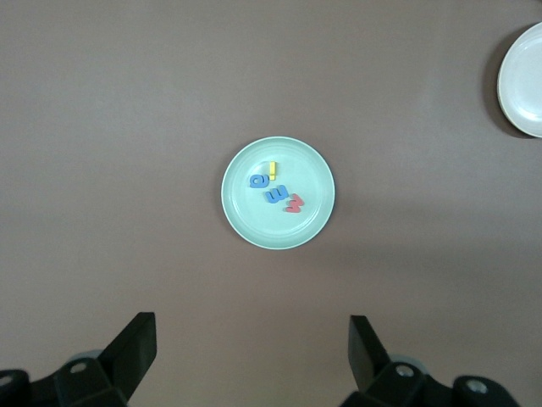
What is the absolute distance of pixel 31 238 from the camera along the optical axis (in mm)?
600

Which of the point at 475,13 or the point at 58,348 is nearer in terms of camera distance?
the point at 475,13

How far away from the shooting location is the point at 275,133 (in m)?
0.59

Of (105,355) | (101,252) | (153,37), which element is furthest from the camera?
(101,252)

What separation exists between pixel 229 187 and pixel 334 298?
0.968ft

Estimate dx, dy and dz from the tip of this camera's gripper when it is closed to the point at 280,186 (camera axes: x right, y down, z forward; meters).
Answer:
(0.023, -0.100, 0.430)

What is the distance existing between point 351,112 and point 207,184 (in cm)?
29.1

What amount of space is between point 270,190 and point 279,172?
3.5 centimetres

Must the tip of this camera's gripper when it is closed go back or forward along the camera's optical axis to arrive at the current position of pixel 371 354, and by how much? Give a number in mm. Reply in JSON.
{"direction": "back", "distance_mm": 48}

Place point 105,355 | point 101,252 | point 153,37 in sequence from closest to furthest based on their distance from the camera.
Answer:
point 105,355, point 153,37, point 101,252

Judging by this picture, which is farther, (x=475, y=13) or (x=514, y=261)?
(x=514, y=261)

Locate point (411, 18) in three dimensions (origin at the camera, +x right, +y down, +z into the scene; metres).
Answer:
(0.240, -0.329, 0.568)

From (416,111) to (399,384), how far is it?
0.59 metres

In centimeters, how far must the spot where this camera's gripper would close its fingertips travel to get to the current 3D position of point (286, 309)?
49.5

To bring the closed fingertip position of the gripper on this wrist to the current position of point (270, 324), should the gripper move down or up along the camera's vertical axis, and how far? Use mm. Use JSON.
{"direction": "down", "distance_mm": 167}

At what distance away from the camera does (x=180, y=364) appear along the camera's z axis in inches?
25.49

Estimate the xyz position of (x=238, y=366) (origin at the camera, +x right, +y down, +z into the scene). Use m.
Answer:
(-0.070, 0.318, 0.652)

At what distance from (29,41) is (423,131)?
2.306 ft

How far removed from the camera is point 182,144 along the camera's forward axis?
1.919 feet

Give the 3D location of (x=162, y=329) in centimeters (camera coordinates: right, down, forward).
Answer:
(-21.7, 23.8, 63.5)

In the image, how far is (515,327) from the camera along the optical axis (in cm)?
66.3

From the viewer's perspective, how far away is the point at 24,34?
0.55 m

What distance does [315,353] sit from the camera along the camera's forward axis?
0.65m

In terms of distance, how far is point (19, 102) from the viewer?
1.849 ft

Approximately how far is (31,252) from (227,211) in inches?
14.79

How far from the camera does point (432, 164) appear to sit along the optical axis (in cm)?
60.7

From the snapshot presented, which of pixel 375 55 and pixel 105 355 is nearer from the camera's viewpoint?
pixel 105 355
